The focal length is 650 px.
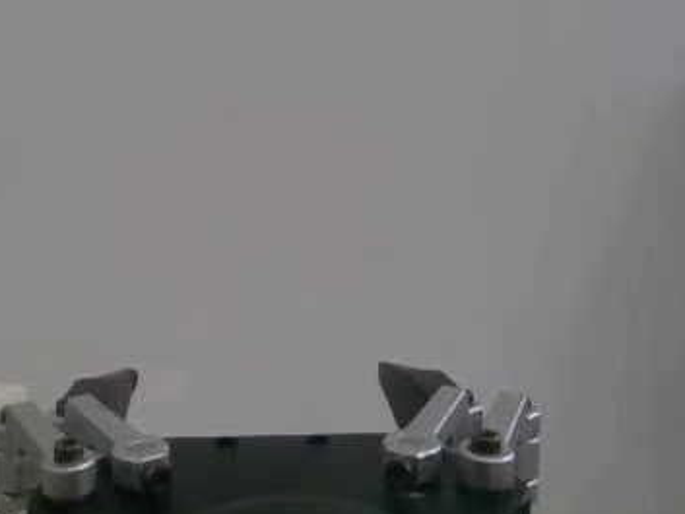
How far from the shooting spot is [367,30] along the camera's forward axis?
2.153 feet

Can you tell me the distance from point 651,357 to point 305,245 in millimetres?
356

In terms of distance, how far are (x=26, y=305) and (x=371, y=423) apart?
34.9 centimetres

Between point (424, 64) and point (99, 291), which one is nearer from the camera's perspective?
point (99, 291)

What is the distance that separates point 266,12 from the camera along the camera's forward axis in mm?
637

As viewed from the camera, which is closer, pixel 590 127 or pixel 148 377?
pixel 148 377

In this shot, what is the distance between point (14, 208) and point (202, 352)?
0.23m

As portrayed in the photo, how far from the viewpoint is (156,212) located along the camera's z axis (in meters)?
0.60

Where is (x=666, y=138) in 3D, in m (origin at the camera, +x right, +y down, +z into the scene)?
(0.325, -0.121, 0.706)

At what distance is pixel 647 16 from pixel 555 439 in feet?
1.46

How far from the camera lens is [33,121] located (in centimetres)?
58.9

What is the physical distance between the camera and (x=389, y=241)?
645mm

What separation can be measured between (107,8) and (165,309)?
0.30m

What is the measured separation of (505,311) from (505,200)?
0.359 feet

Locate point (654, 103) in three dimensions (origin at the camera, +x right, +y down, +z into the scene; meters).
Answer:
(0.315, -0.158, 0.707)

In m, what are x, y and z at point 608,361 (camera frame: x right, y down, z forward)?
(0.254, 0.101, 0.674)

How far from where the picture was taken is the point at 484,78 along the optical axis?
2.218 ft

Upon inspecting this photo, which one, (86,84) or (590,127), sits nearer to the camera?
(86,84)

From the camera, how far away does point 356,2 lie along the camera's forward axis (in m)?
0.66

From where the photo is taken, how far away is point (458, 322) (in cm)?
65.2

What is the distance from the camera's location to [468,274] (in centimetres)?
65.7
